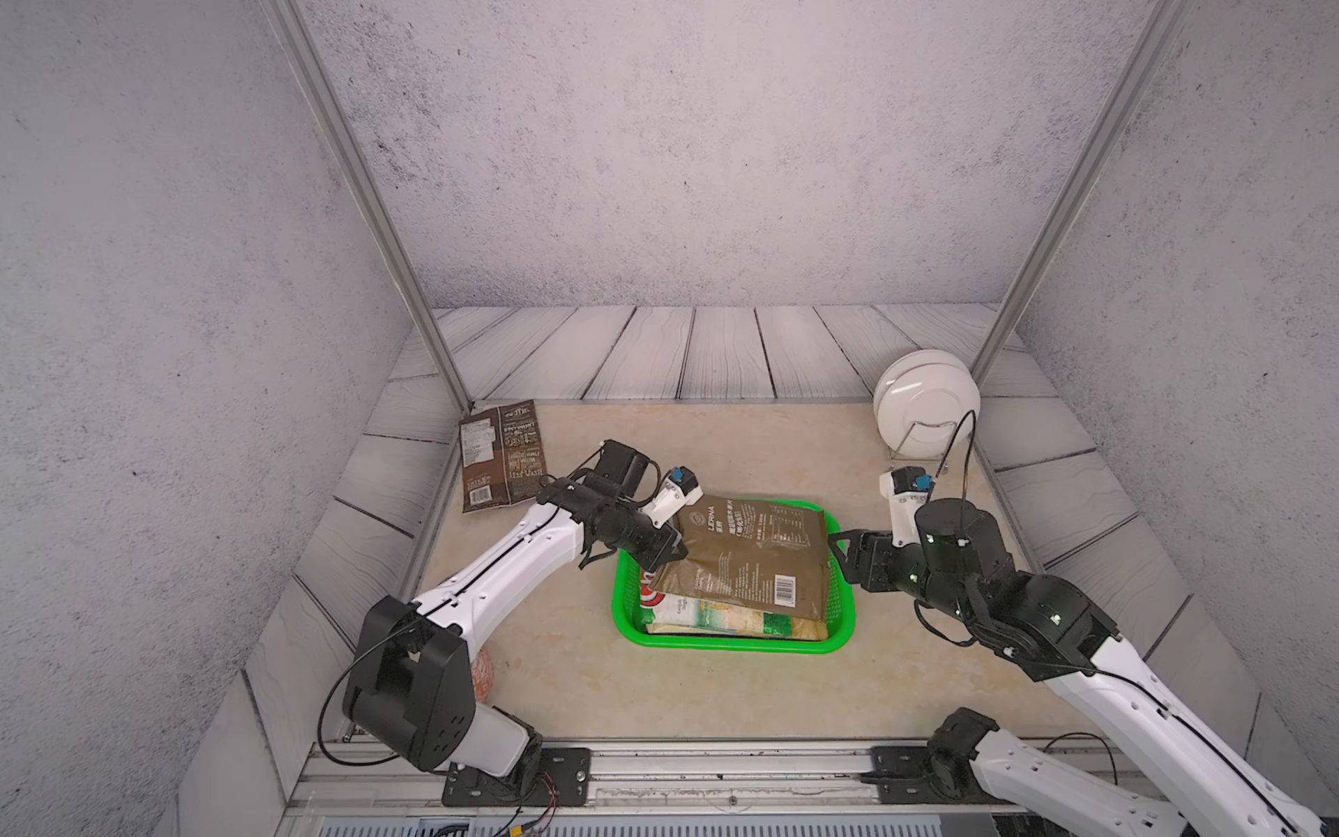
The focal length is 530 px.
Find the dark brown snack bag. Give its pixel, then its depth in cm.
(506, 434), 115.5 cm
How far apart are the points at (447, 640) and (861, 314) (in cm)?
96.6
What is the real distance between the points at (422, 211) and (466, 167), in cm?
12.5
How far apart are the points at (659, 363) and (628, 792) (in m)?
0.807
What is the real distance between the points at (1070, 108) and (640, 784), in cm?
119.8
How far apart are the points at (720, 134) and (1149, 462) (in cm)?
81.6
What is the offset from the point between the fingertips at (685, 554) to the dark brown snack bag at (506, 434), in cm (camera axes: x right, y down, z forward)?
-39.2, -19.0, 34.0
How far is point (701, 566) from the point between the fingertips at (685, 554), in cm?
3.1
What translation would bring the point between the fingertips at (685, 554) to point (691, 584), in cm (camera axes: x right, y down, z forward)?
1.0, 4.4, -0.4
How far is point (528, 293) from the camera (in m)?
1.058
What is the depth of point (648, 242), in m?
0.975
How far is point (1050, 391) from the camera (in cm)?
98.1
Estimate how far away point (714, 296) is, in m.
1.059
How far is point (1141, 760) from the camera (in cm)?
43.1
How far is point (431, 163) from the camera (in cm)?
87.2
